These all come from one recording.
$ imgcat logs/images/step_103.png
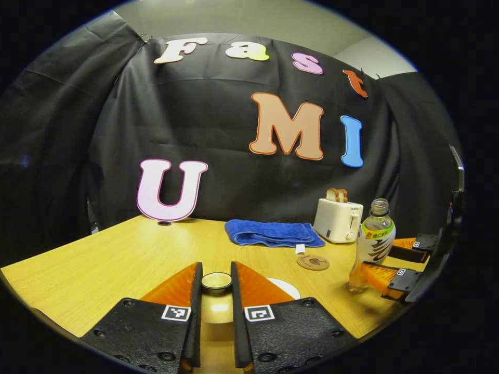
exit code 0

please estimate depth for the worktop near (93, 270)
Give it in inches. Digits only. 6.5
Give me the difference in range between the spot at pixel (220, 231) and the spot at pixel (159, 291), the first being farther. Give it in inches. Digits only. 19.6
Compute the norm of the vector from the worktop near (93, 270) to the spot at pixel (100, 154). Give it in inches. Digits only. 23.3
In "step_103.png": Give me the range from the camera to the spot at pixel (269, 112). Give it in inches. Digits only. 25.9
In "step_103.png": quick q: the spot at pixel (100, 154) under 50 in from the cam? Yes
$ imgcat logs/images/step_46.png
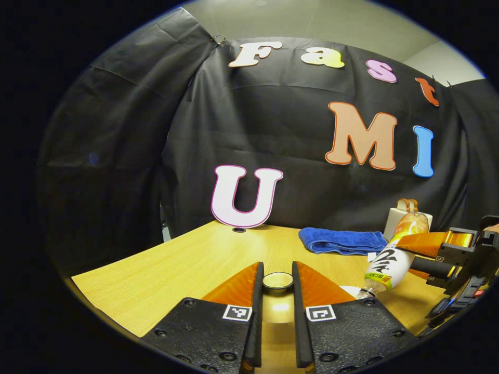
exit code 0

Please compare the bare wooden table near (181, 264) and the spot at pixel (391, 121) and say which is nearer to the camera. bare wooden table near (181, 264)
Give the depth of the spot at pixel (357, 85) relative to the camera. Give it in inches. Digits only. 21.5
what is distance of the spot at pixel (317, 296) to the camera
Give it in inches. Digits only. 3.3
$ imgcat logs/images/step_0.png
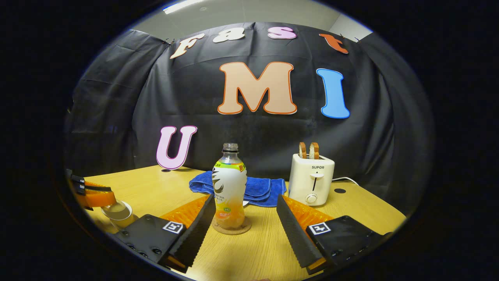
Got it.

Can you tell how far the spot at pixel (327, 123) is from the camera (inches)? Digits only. 16.1
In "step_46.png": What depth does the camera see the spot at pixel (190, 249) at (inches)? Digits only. 16.7
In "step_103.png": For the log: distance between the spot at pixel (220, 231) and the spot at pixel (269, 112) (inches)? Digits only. 23.3
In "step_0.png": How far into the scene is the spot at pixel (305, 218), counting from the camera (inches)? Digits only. 3.3
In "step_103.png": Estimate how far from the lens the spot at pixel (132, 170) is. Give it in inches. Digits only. 23.5
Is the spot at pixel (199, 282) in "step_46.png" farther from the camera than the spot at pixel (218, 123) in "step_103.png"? No
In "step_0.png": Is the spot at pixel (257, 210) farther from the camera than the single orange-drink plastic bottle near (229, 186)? Yes
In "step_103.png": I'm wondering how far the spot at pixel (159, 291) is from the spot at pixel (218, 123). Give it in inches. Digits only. 27.6
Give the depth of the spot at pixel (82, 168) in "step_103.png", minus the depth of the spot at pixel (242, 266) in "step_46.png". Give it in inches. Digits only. 2.9
